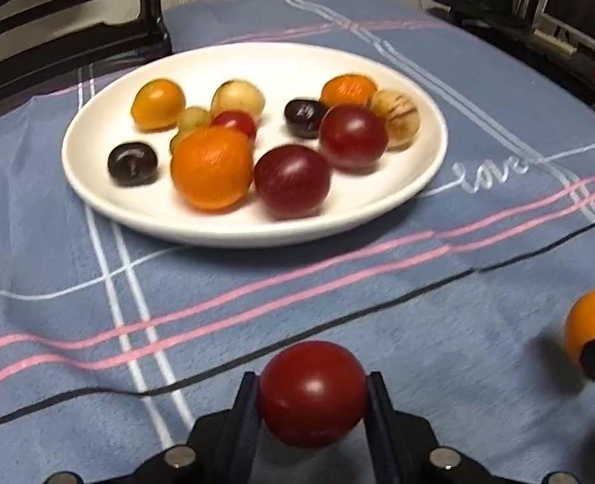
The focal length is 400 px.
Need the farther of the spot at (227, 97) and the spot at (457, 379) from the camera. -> spot at (227, 97)
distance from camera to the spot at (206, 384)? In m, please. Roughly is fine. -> 0.16
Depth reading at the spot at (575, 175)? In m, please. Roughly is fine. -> 0.26
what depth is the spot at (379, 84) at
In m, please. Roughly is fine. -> 0.30
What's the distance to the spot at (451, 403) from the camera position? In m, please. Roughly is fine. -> 0.15
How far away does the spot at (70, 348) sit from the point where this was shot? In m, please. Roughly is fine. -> 0.16
